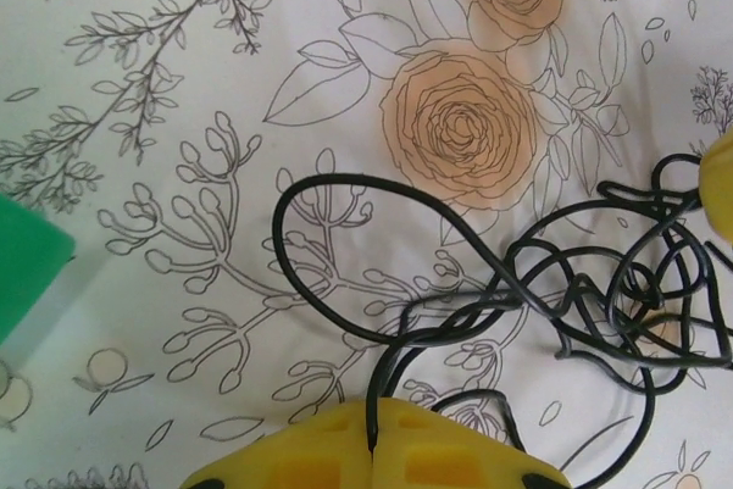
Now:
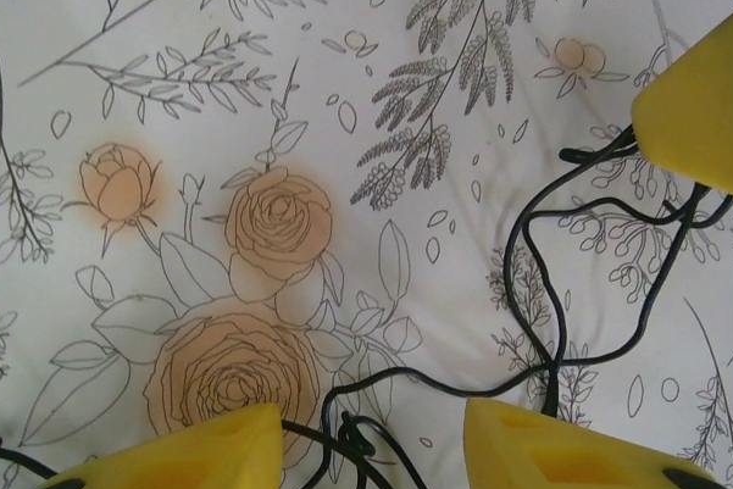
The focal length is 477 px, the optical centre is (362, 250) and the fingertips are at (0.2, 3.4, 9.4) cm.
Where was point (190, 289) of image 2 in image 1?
[431, 22]
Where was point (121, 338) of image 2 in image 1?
[364, 48]
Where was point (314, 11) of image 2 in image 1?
out of view
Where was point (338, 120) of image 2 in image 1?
out of view
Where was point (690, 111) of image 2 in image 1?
out of view
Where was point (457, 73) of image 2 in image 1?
out of view
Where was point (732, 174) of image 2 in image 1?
out of view
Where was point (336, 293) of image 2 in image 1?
[559, 64]
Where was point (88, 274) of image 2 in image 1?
out of view
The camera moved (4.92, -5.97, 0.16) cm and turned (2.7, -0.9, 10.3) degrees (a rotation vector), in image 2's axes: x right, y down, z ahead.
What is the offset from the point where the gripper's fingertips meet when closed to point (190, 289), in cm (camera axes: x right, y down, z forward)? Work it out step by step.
In image 1: (431, 22)
Lens distortion: small
With the camera's turn undone = (431, 22) rotated by (-2.7, 0.9, -10.3) degrees = (398, 39)
Disparity in y = 39 - 289 = -250 px
Pixels from centre = 39 - 250 = -211 px
Depth = (focal length × move down - pixels from centre × move ahead) / disparity = (477 × (-5.97) - (-211) × 0.16) / (-250) = (-2847.69 - (-33.76)) / (-250) = -2813.93 / (-250) = 11.3 cm
Right of the camera = (x - centre x) × depth / focal length = (190 - 362) × 11.3 / 477 = -4.1 cm
Down from the camera = (y - centre y) × depth / focal length = (289 - 250) × 11.3 / 477 = 0.9 cm
Offset = (right, down, depth) - fingertips = (-4.1, 0.9, 11.3) - (0.2, 3.4, 9.4) = (-4.3, -2.5, 1.9) cm
Between the fingers? no
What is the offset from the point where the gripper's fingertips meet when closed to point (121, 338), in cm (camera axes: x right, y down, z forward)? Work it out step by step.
In image 1: (364, 48)
Lens distortion: small
With the camera's turn undone = (364, 48) rotated by (-2.7, 0.9, -10.3) degrees = (338, 76)
Disparity in y = 76 - 338 = -262 px
Pixels from centre = 76 - 250 = -174 px
Depth = (focal length × move down - pixels from centre × move ahead) / disparity = (477 × (-5.97) - (-174) × 0.16) / (-262) = (-2847.69 - (-27.84)) / (-262) = -2819.85 / (-262) = 10.8 cm
Right of the camera = (x - centre x) × depth / focal length = (121 - 362) × 10.8 / 477 = -5.5 cm
Down from the camera = (y - centre y) × depth / focal length = (338 - 250) × 10.8 / 477 = 2.0 cm
Offset = (right, down, depth) - fingertips = (-5.5, 2.0, 10.8) - (0.2, 3.4, 9.4) = (-5.7, -1.4, 1.4) cm
Between the fingers? no
